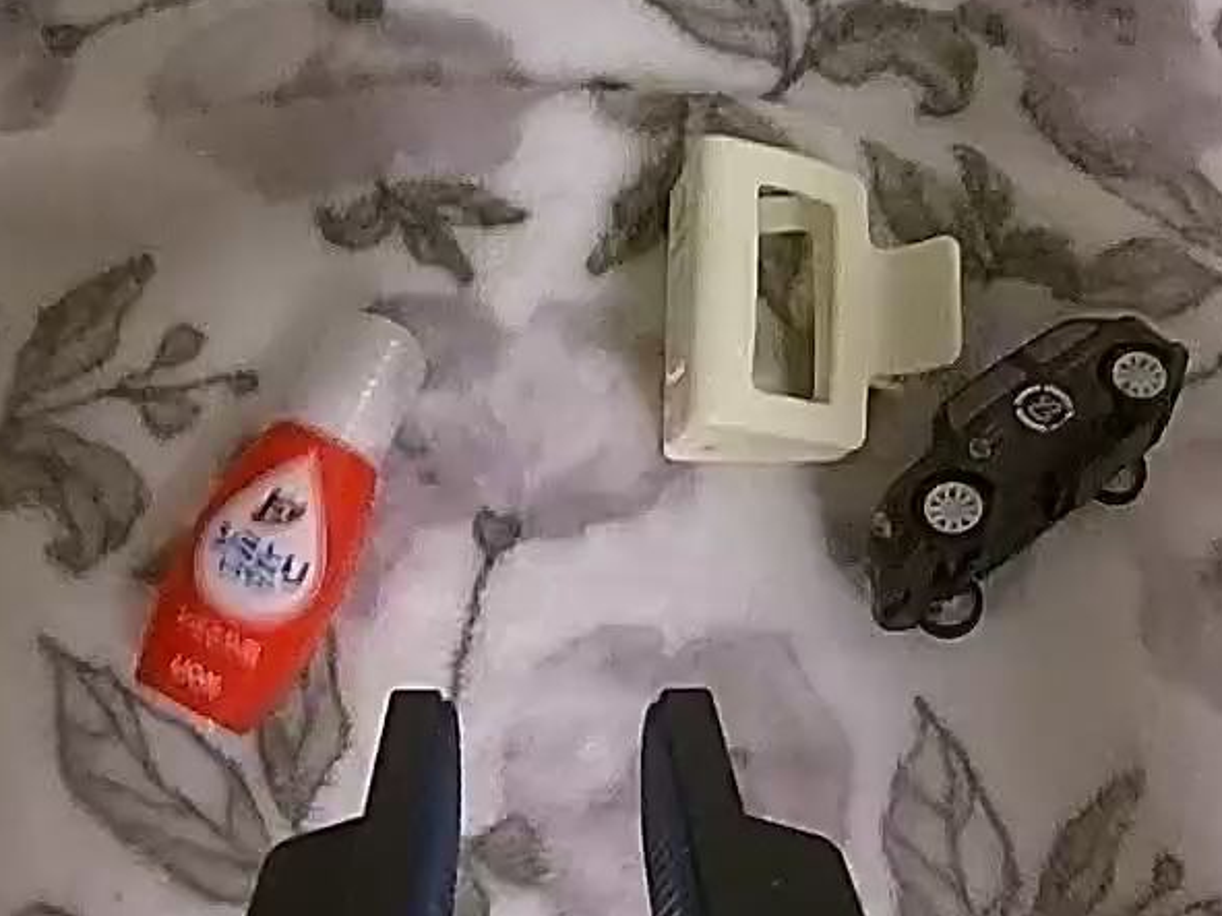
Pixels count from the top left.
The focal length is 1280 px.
If the arm on the image's right takes whichever of the two is further right, which does it take, the black toy car or the orange bottle at pixel (257, 573)? Answer: the black toy car
Turn this photo 90° to the right: does the black toy car end up above or below the orange bottle at pixel (257, 573)? Answer: below
If the photo is rotated 90 degrees clockwise, which ends up farther left: the orange bottle at pixel (257, 573) or the black toy car? Answer: the orange bottle
